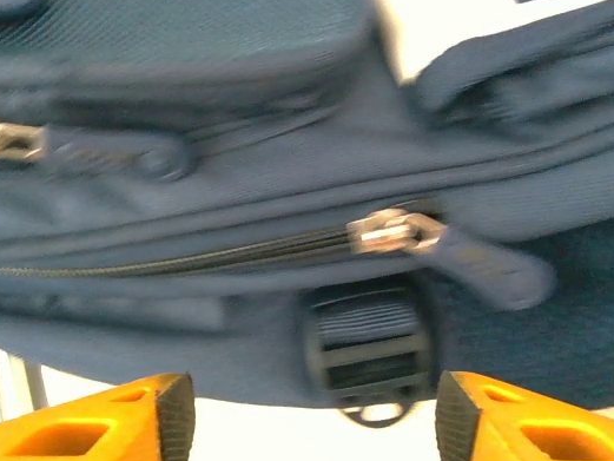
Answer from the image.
### How far off is point <225, 430> from whoever took this picture?
The depth is 209 mm.

### Looking at this photo, what's the depth of point <90, 442>?
Its depth is about 74 mm.

### Which is nearer to us in this shot, point <133, 447> or point <407, 429>?
Point <133, 447>, I think.

### Looking at this photo, what's the depth of point <541, 432>?
Approximately 71 mm.

### Checking: how far is point <81, 438> from my camera right now?
Its depth is about 74 mm.

### Q: distance between point <90, 442> and point <133, 447>?
approx 12 mm

### please estimate depth for point <475, 377>
86 mm or so.

